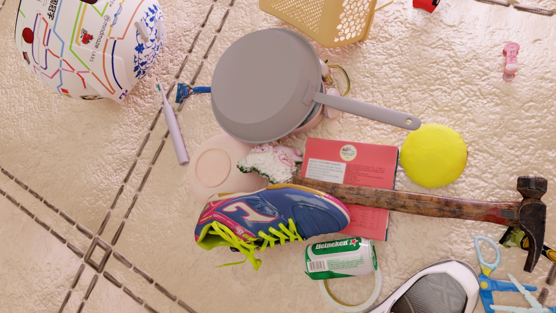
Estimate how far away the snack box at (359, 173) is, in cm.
61.8
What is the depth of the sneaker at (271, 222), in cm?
58.1
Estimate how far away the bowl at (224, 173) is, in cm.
68.5
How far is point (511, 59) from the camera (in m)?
0.560
